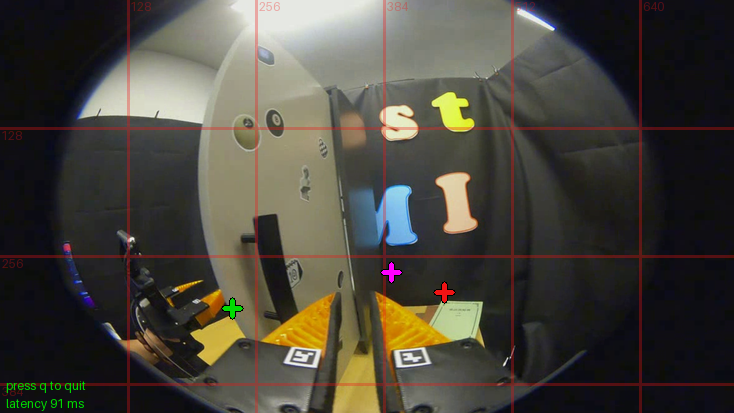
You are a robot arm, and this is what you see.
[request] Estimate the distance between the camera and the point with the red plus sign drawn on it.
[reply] It's about 0.775 m away.
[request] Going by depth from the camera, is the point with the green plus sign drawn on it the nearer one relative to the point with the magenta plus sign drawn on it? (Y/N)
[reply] Y.
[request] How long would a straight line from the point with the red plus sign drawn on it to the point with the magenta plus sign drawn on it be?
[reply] 0.274 m
